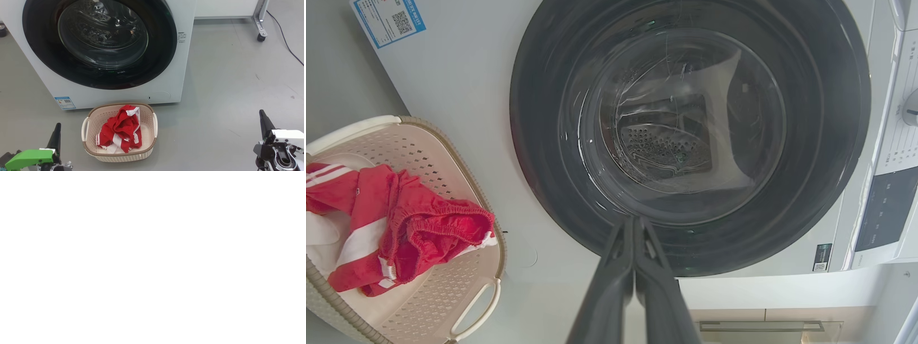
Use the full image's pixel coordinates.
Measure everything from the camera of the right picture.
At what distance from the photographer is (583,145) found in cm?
43.9

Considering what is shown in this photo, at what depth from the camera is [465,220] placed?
0.359 m

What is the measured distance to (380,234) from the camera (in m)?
0.324

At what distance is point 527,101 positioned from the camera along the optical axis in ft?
1.225

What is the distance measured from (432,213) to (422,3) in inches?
10.61

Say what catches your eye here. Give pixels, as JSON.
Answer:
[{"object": "bare steel drum", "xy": [662, 141]}]

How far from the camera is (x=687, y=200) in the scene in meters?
0.454

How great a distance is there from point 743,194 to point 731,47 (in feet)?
0.685

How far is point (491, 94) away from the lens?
1.333 feet

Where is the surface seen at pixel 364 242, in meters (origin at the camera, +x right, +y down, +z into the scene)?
(-0.276, 0.080, 0.315)

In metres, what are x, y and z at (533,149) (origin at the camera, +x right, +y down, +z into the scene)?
(-0.108, -0.031, 0.398)

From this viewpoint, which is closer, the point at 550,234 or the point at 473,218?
the point at 473,218

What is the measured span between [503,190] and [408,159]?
0.470ft

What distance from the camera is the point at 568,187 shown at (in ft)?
1.393

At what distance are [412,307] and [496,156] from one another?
0.242 m

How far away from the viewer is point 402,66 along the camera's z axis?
40.8cm

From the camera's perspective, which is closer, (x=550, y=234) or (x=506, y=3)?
(x=506, y=3)

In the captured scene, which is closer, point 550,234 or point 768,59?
point 768,59
